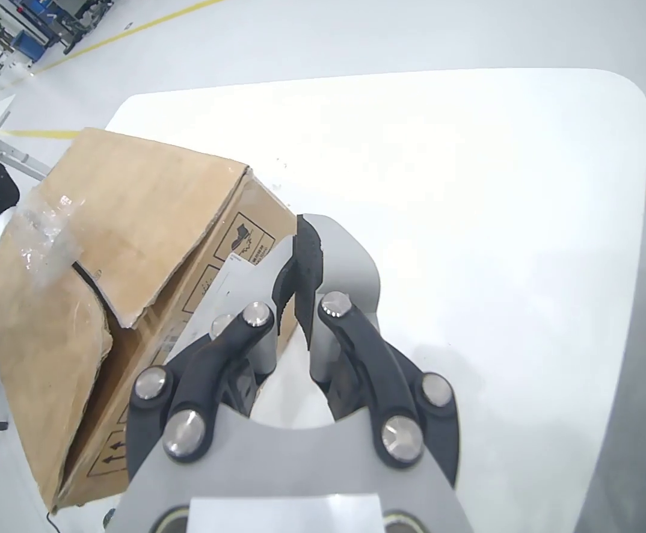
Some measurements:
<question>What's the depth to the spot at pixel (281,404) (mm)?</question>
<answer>approximately 287 mm</answer>
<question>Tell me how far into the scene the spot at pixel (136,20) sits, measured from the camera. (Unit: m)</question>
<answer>approximately 2.672 m</answer>
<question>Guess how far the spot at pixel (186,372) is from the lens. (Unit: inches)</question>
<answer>approximately 2.7 in</answer>
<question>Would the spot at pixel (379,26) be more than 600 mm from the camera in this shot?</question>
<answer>yes</answer>
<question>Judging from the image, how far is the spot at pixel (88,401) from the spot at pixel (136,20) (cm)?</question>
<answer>approximately 421.9 cm</answer>
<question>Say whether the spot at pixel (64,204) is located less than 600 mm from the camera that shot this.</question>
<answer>yes</answer>
